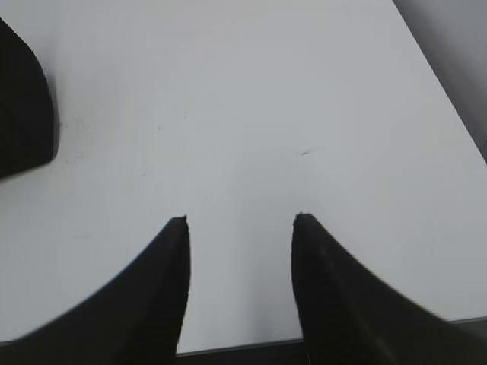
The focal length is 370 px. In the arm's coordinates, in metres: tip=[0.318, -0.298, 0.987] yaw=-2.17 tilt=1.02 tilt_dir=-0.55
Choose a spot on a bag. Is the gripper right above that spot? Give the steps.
Bag: at (23, 114)
Where the gripper would land: (258, 347)
Gap right in the picture ≈ -0.214 m
Gap up in the picture ≈ 0.199 m
Picture right, in the arm's axes = (cos(yaw), sin(yaw)) = (cos(-2.17), sin(-2.17)) = (-0.564, -0.826)
Picture up, in the arm's axes = (-sin(yaw), cos(yaw)) = (0.826, -0.564)
Move = gap right × picture right + gap up × picture up = -0.214 × (-0.564, -0.826) + 0.199 × (0.826, -0.564) = (0.285, 0.065) m
New position = tip + move = (0.318, -0.298) + (0.285, 0.065) = (0.603, -0.233) m
Distance to move = √(0.285² + 0.065²) = 0.292 m
Lined up (within 0.02 m)? 0.292 ≥ 0.02, so no
